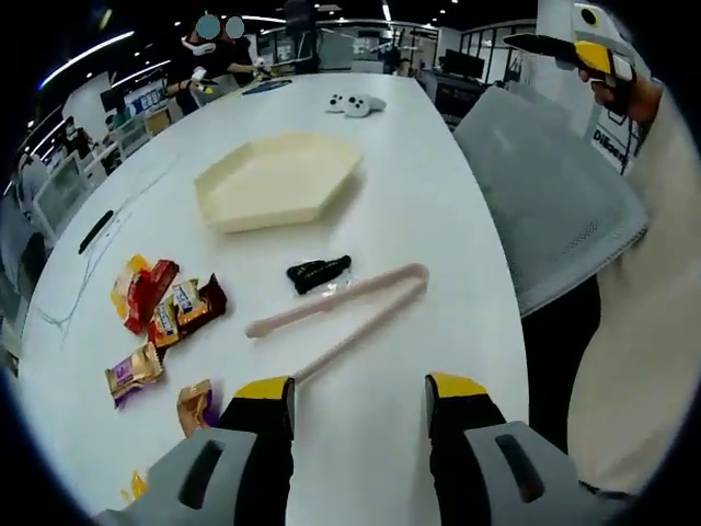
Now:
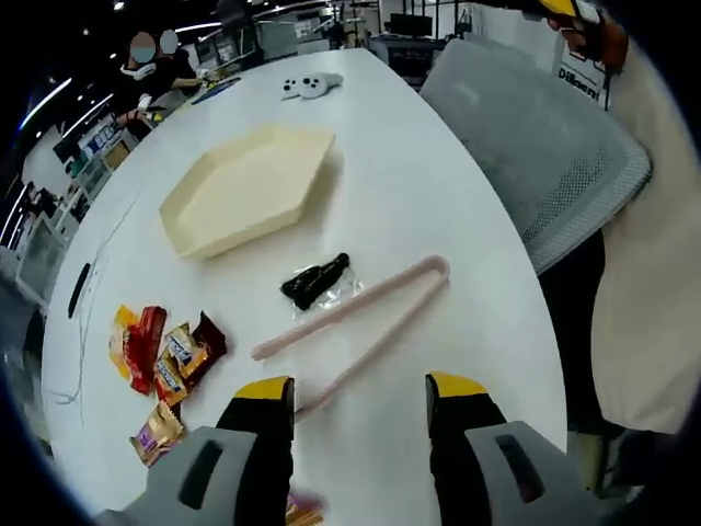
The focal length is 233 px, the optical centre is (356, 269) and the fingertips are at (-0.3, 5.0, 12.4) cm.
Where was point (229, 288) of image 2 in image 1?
[242, 261]
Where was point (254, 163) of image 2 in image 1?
[289, 162]
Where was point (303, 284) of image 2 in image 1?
[306, 272]
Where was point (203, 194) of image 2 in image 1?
[237, 177]
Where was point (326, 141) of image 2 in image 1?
[356, 158]
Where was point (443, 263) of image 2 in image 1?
[422, 271]
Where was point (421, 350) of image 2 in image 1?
[392, 345]
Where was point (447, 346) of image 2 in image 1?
[415, 346]
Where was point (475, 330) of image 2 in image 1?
[444, 335]
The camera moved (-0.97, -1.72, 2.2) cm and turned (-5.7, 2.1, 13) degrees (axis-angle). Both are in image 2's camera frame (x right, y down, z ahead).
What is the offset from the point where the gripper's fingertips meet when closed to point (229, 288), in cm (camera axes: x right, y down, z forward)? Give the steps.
Match in image 1: (242, 261)
Lens distortion: large, but it mostly cancels out here
Without the rotation = (242, 261) rotated by (5.7, -2.1, -13) degrees = (229, 265)
Disparity in y = 265 − 288 = -23 px
Pixels from centre = 265 − 269 = -4 px
Depth = (focal length × move down − pixels from centre × move ahead) / disparity = (233 × (-1.72) − (-4) × 2.2) / (-23) = (-400.76 − (-8.8)) / (-23) = -391.96 / (-23) = 17.0 cm
Right of the camera ≈ -10.4 cm
Down from the camera ≈ 1.6 cm
From the fingertips = (right, down, depth) − fingertips = (-10.4, 1.6, 17.0) − (-0.3, 5.0, 12.4) = (-10.1, -3.4, 4.6) cm
Between the fingers? no
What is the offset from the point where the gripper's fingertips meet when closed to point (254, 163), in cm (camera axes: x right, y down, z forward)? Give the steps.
Match in image 1: (289, 162)
Lens distortion: too large to triangulate
Depth by eye ≈ 24.6 cm
Right of the camera ≈ -12.5 cm
Down from the camera ≈ -13.0 cm
From the fingertips = (right, down, depth) − fingertips = (-12.5, -13.0, 24.6) − (-0.3, 5.0, 12.4) = (-12.2, -18.0, 12.2) cm
Between the fingers? no
